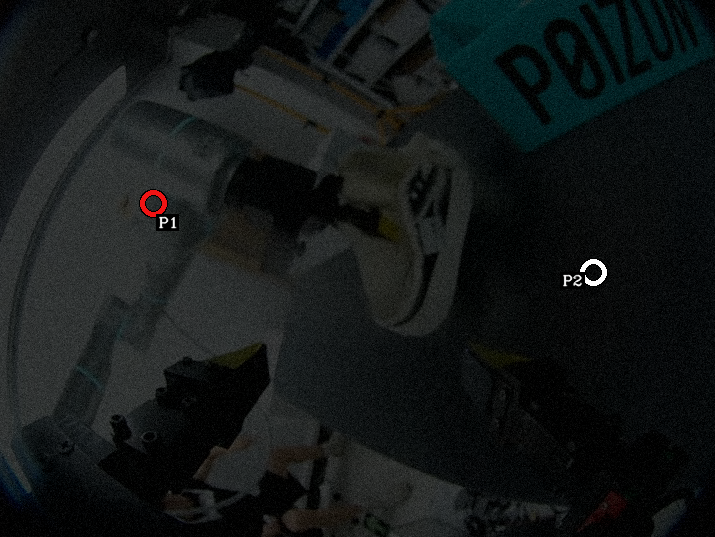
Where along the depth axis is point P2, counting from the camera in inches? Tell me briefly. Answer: Depth: 6.2 in.
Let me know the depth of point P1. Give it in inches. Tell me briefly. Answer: The camera is 9.0 in from point P1.
